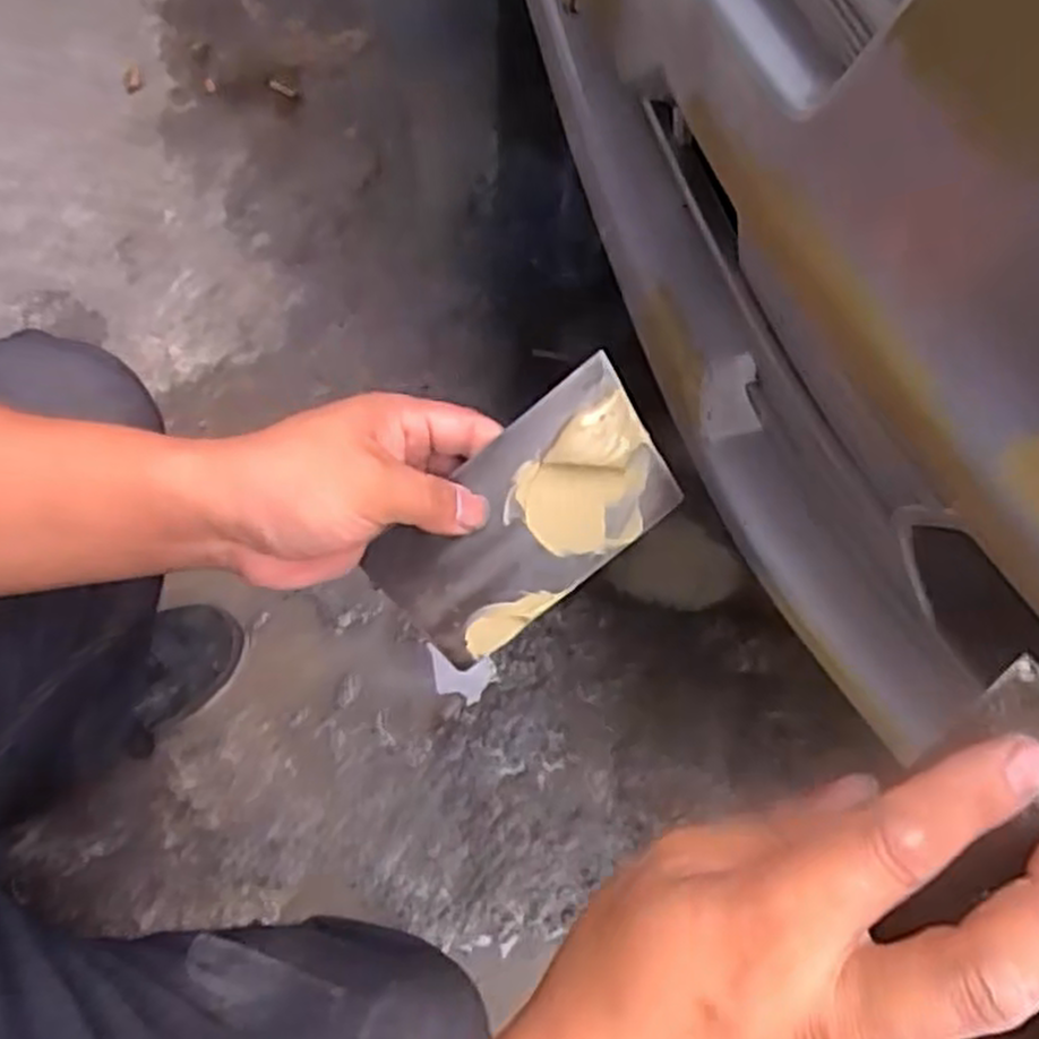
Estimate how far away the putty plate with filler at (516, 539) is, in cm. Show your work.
Opposite edges: (410, 620), (641, 425)
True span: about 13.2 cm
Span in pixels = sqrt((641 - 410)^2 + (620 - 425)^2) = 302 px
Focal length: about 900 px
Distance from the camera = focal length * true span / span in pixels = 900 * 13.2 / 302 = 39.3 cm
